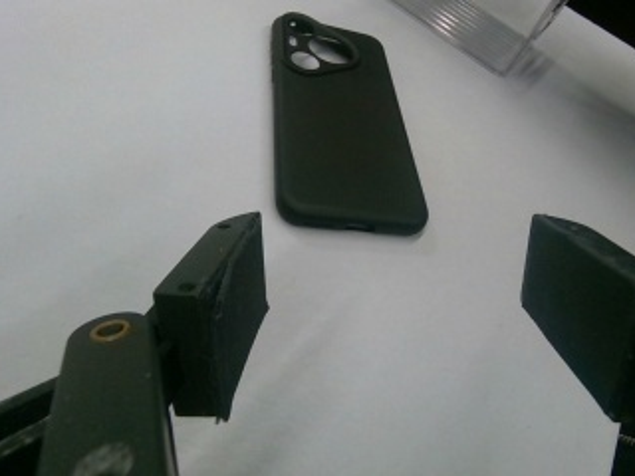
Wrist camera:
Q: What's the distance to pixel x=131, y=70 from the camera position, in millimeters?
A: ~232 millimeters
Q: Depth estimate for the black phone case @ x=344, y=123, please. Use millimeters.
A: ~236 millimeters
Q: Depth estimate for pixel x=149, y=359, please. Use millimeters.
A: ~64 millimeters
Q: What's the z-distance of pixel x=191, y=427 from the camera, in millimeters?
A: ~145 millimeters
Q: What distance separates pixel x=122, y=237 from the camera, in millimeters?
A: ~178 millimeters
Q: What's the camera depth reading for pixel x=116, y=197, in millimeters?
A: ~187 millimeters
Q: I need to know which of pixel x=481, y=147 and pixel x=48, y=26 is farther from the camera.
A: Pixel x=481, y=147
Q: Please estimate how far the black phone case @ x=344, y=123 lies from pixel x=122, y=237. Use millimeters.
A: ~126 millimeters
